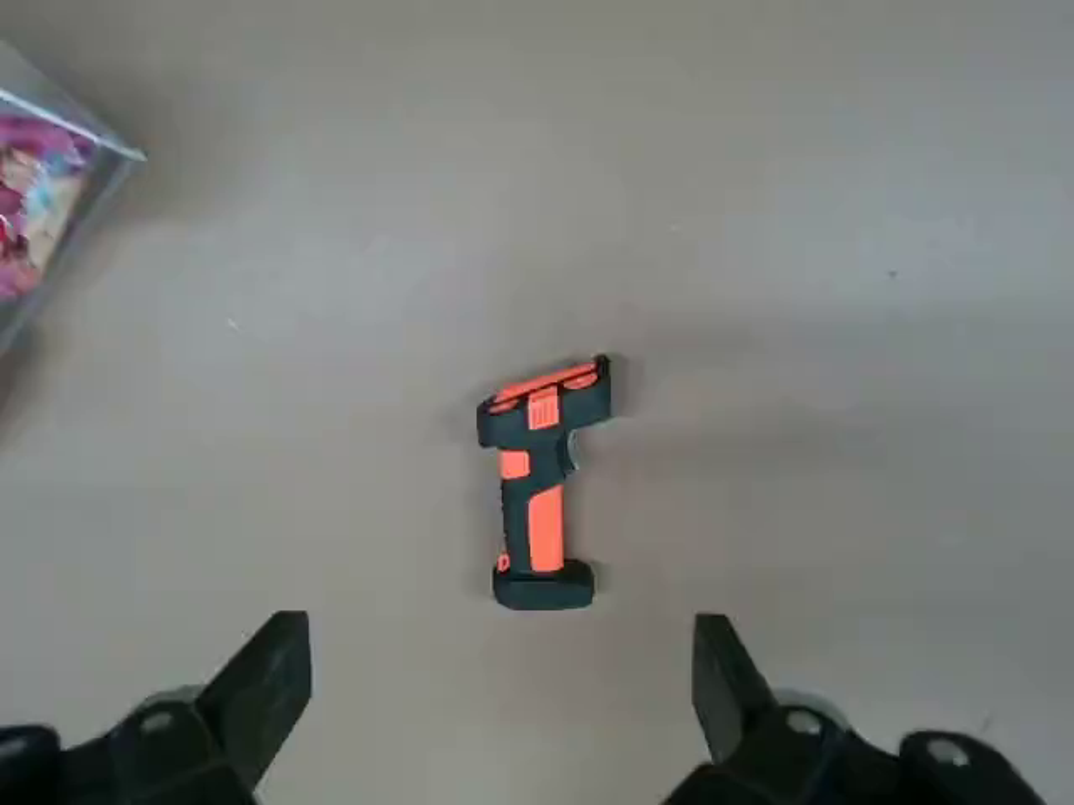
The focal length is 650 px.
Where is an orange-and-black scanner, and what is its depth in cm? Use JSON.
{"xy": [539, 487], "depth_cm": 47.7}
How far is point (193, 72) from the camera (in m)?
0.473
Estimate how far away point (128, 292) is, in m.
0.498
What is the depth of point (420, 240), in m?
0.489
